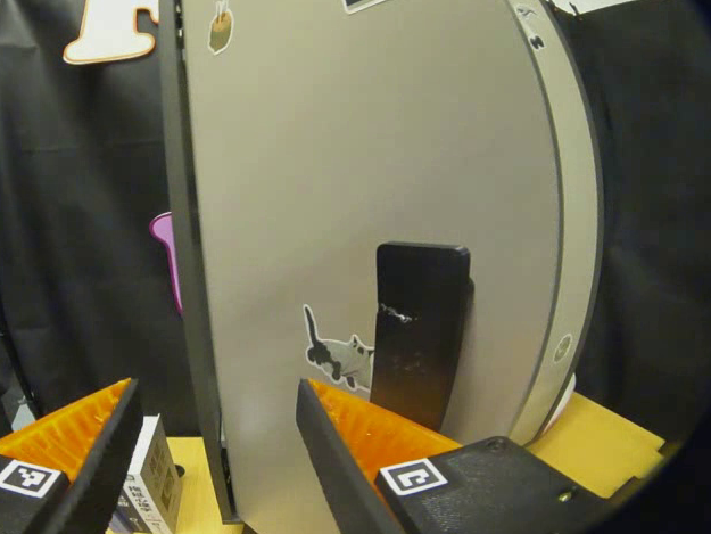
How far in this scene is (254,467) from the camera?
294mm

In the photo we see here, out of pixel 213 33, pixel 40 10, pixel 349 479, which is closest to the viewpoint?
pixel 349 479

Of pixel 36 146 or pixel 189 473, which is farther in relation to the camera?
pixel 189 473

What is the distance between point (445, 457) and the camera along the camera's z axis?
87 mm

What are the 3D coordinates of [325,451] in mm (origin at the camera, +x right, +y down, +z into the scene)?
(-4, 69, 107)

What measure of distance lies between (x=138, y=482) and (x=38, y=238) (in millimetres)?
519

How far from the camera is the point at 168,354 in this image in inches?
25.00

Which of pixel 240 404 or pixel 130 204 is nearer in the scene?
pixel 240 404

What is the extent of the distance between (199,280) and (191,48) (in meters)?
0.22

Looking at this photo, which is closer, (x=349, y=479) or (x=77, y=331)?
(x=349, y=479)

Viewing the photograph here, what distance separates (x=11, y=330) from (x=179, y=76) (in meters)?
0.66

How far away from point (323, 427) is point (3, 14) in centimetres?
97.4

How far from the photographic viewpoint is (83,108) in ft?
1.50

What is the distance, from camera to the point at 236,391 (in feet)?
0.92

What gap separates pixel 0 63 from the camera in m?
0.34

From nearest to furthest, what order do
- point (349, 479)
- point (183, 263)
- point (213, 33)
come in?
point (349, 479)
point (213, 33)
point (183, 263)

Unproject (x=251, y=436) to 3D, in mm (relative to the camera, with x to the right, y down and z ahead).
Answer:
(-76, 172, 282)

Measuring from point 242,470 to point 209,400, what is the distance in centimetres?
10.7

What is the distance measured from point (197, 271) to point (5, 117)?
60.1 cm

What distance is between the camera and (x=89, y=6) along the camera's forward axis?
1.278 ft

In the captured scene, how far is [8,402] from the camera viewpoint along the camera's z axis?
468 mm

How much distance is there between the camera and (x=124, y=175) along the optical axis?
52.5cm

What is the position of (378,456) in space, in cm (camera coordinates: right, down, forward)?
(1.3, 6.6, 10.0)
